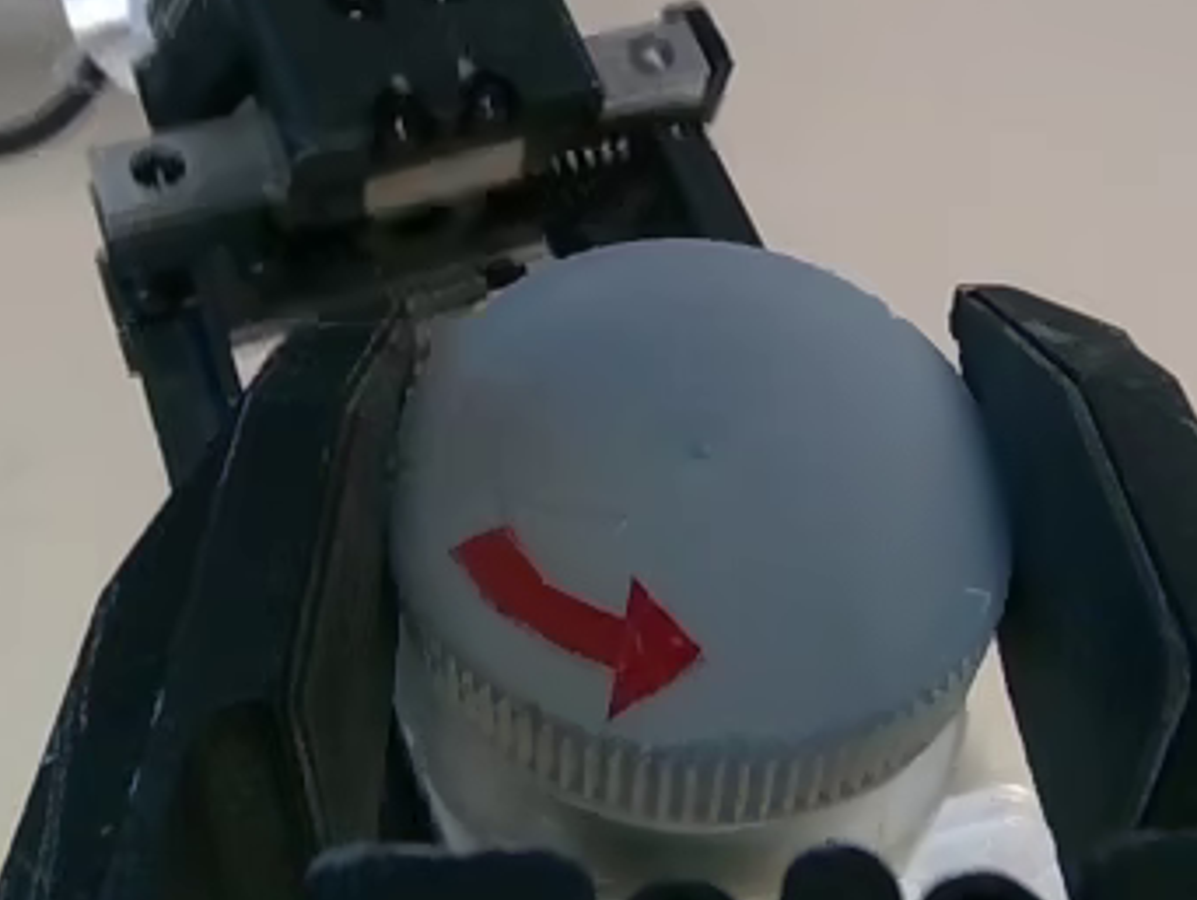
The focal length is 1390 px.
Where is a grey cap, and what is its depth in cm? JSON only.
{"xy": [705, 544], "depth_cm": 10.6}
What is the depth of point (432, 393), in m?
0.12
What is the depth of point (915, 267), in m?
0.43
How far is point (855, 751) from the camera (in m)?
0.10
